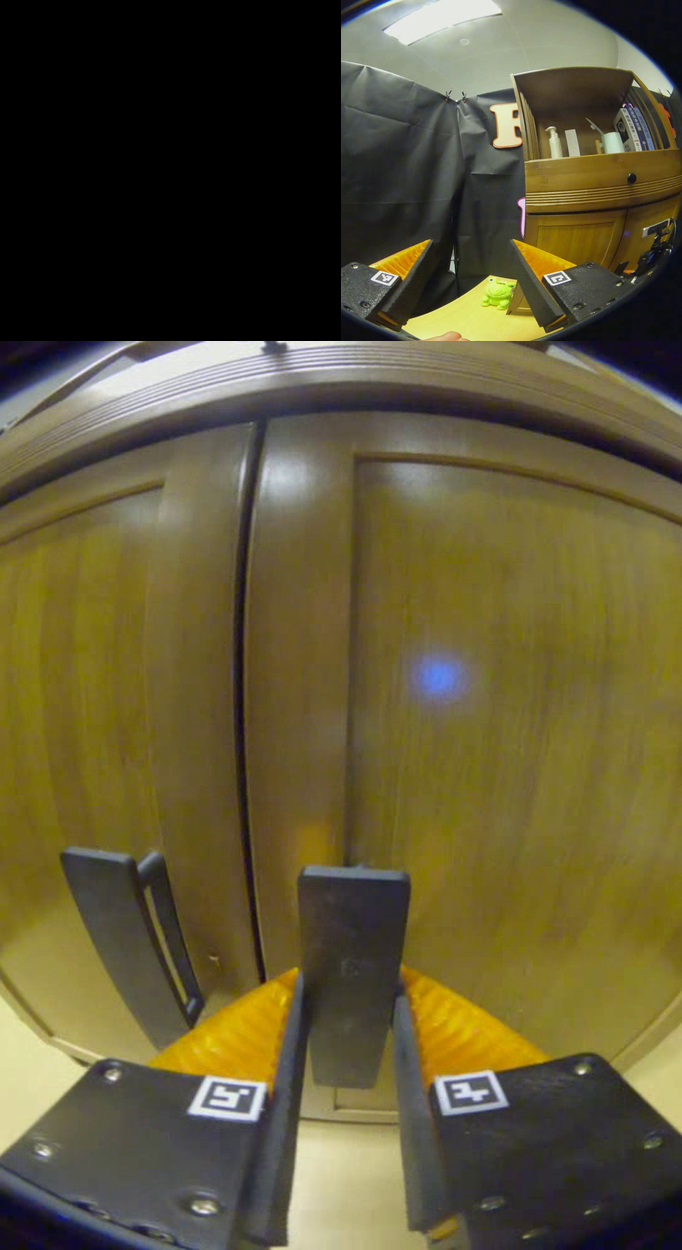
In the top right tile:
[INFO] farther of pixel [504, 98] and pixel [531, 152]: pixel [504, 98]
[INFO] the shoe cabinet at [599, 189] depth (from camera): 31.2 cm
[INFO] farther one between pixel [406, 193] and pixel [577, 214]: pixel [406, 193]
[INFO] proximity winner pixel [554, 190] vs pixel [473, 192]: pixel [554, 190]
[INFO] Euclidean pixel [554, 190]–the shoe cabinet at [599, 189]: 11.0 cm
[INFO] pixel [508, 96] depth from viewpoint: 84.4 cm
